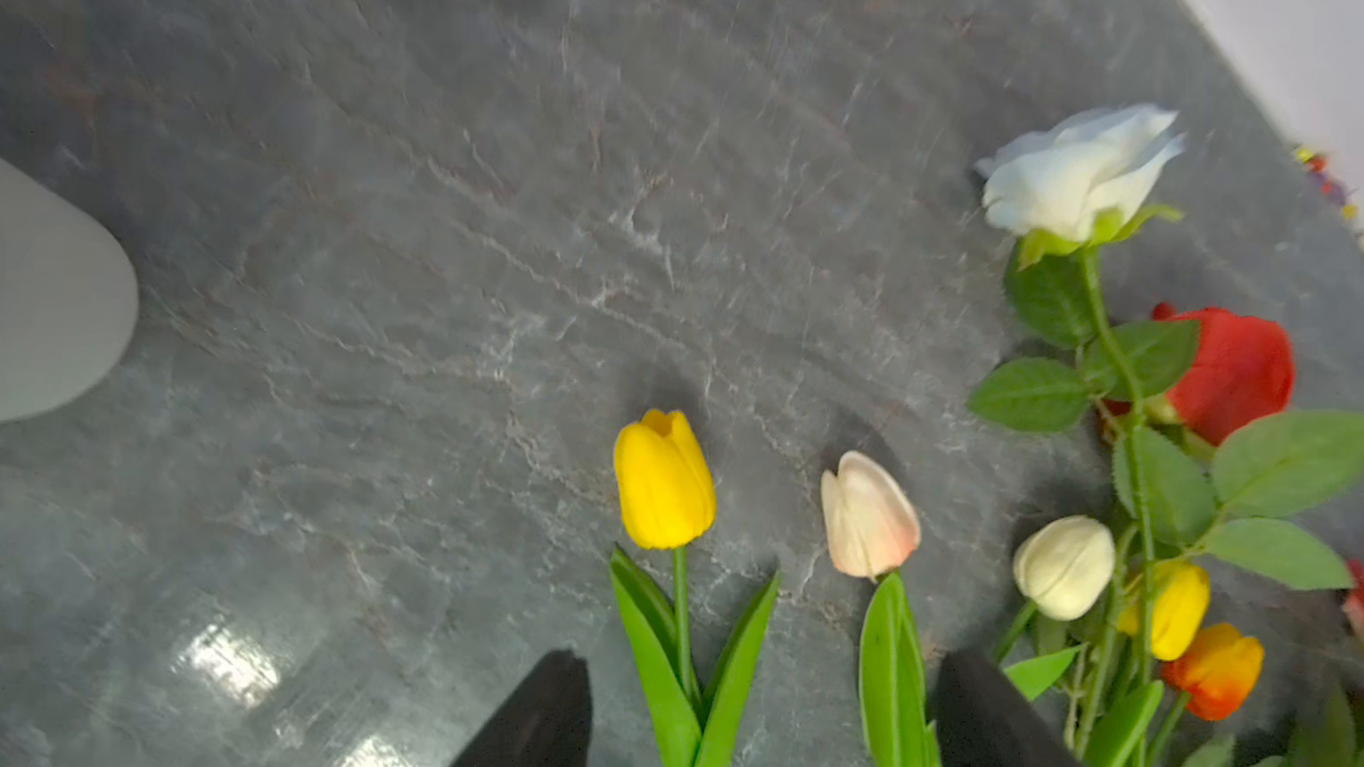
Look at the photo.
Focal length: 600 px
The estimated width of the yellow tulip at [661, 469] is 1.3 inches.
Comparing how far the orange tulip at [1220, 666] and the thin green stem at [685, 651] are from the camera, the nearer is the thin green stem.
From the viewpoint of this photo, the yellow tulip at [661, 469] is 8.3 inches away.
